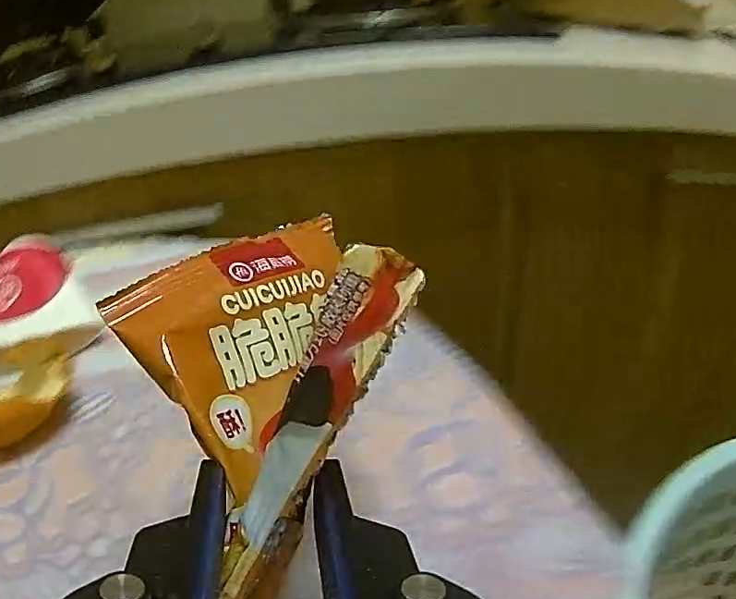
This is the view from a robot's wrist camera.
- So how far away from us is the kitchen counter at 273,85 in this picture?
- Approximately 13.9 in.
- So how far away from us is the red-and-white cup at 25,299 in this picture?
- Approximately 11.4 in.
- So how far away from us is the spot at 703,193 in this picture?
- Approximately 16.9 in.
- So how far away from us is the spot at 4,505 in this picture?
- Approximately 8.2 in.
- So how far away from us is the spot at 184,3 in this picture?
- Approximately 31.6 in.
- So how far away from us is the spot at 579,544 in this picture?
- Approximately 7.6 in.
